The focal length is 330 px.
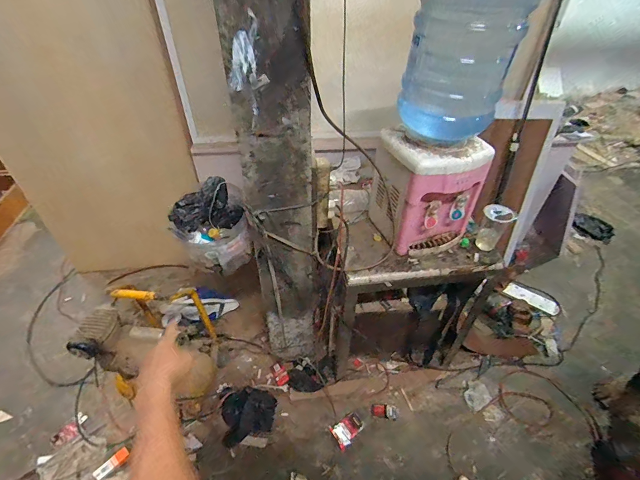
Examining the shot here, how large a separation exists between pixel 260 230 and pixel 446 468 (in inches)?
44.85

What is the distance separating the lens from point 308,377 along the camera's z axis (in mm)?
1445

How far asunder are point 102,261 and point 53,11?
121.3 cm

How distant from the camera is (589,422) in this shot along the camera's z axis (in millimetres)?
1339

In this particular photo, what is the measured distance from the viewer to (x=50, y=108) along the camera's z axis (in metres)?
1.40

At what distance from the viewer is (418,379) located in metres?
1.49

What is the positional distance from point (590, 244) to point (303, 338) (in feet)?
6.48

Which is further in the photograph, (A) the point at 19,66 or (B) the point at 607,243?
(B) the point at 607,243

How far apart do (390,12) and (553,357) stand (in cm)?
166.5

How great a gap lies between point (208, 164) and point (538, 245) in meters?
1.98

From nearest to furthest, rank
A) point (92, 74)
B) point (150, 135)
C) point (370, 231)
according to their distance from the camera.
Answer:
point (370, 231), point (92, 74), point (150, 135)

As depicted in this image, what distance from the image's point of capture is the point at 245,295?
5.902 ft

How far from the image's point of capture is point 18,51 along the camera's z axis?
1225 millimetres

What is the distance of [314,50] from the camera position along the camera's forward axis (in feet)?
4.29

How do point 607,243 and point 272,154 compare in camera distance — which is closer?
point 272,154

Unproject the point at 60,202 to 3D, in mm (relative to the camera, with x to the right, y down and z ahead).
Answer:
(-1330, -191, 1670)

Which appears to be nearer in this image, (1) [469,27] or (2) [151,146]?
(1) [469,27]

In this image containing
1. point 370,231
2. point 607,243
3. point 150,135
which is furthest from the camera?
point 607,243

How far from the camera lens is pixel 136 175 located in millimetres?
1657

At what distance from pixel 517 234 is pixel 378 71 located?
4.123 ft

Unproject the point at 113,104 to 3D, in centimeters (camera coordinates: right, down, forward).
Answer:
(-90.2, -59.1, 142.0)

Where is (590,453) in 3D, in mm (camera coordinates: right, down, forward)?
(1052, 830, 1270)

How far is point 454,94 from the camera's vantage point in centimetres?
81.1
